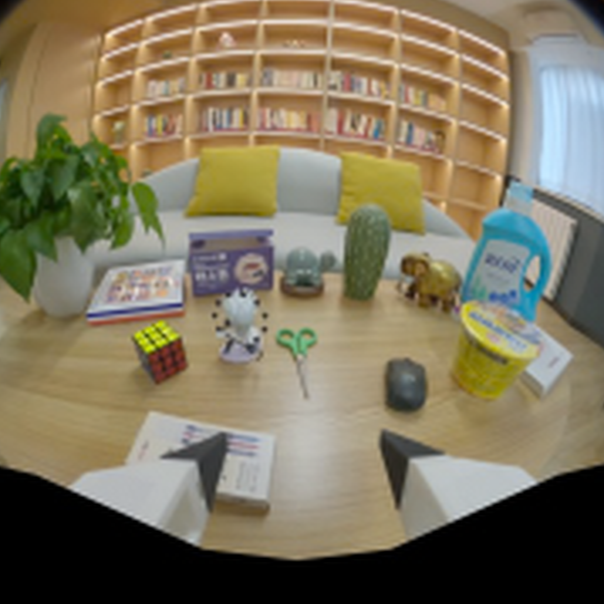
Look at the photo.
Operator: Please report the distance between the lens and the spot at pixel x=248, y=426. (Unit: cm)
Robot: 30.8
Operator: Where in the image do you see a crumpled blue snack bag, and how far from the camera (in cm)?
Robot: no crumpled blue snack bag in view
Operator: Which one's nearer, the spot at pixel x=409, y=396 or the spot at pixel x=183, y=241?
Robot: spot at pixel x=409, y=396
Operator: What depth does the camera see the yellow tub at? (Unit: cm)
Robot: 30.1
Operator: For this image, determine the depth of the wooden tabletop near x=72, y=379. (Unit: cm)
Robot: 31.8
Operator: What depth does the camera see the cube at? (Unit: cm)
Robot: 33.2
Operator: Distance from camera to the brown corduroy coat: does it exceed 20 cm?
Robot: not in frame
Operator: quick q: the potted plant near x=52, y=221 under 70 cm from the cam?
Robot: yes
